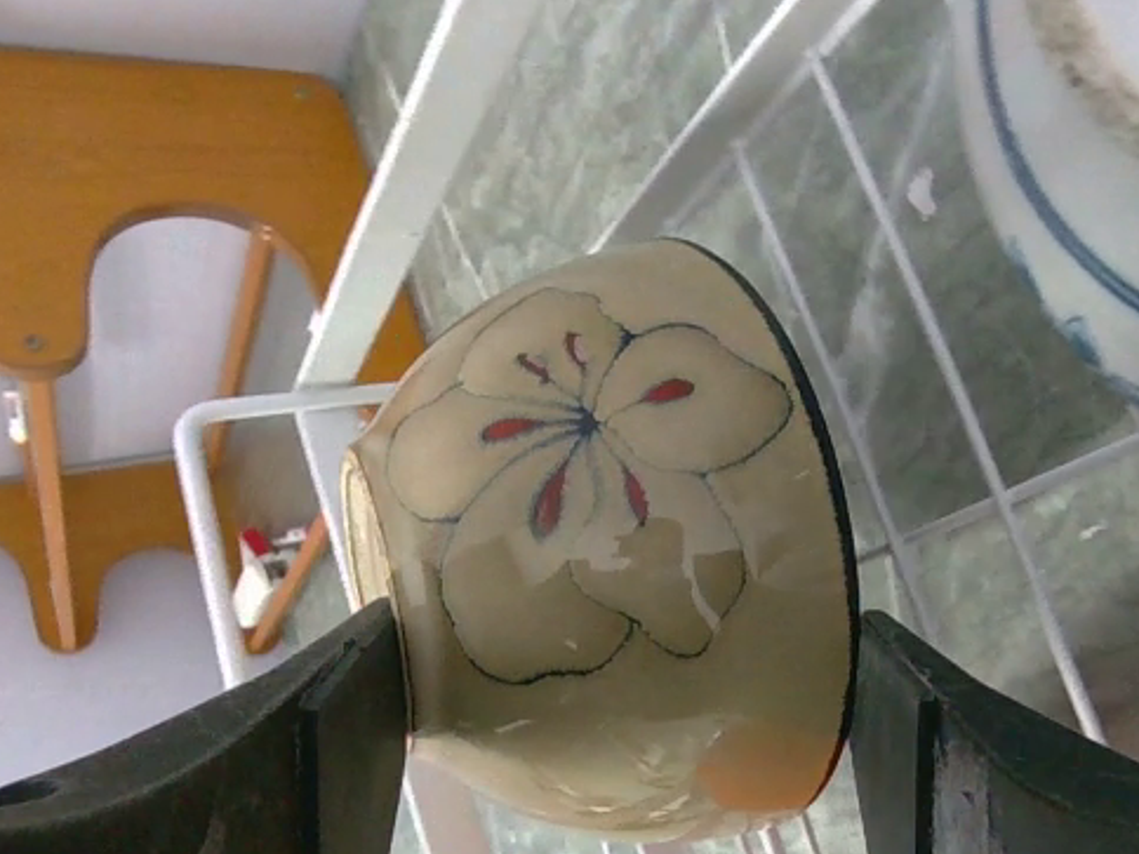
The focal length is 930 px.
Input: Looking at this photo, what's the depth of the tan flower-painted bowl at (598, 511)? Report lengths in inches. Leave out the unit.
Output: 5.0
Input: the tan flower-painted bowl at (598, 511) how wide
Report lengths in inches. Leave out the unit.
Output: 2.5
